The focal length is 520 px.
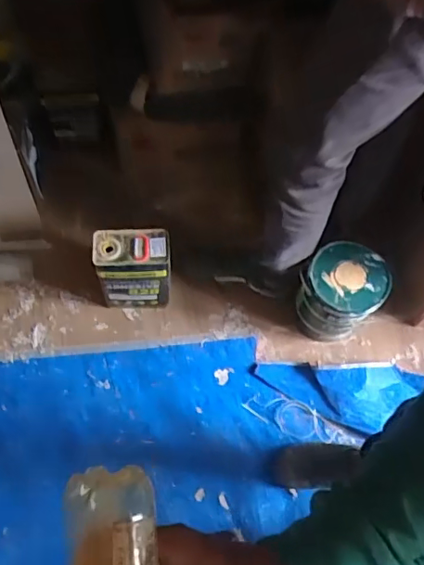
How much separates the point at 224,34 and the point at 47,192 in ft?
2.10

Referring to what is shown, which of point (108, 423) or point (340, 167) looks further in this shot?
point (108, 423)

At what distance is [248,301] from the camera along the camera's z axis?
1.48 m

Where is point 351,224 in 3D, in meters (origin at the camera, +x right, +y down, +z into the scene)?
(0.321, -0.133, 1.260)

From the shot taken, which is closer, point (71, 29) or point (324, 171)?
point (324, 171)

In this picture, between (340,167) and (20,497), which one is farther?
(20,497)

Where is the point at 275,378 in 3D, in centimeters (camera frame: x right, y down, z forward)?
(15.9, 24.9, 133.9)

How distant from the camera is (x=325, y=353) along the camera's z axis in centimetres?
138.3

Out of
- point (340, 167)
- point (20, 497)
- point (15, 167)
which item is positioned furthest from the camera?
point (15, 167)

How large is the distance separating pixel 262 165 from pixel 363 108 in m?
0.54

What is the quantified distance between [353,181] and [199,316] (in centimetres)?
52.1

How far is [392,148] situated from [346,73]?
22.4cm

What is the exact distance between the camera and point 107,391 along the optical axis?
1282mm

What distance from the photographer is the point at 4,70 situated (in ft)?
4.82

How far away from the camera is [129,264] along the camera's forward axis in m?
1.17

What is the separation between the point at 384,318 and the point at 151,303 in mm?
629

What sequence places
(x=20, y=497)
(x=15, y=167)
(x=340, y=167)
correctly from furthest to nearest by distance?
1. (x=15, y=167)
2. (x=20, y=497)
3. (x=340, y=167)

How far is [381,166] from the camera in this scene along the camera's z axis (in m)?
1.16

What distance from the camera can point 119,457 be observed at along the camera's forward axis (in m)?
1.21

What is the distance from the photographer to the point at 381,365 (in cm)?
134.7

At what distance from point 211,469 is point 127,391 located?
280mm

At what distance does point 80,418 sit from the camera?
1.24 meters

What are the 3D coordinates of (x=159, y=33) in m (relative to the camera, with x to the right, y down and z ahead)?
(-0.109, -0.498, 1.071)
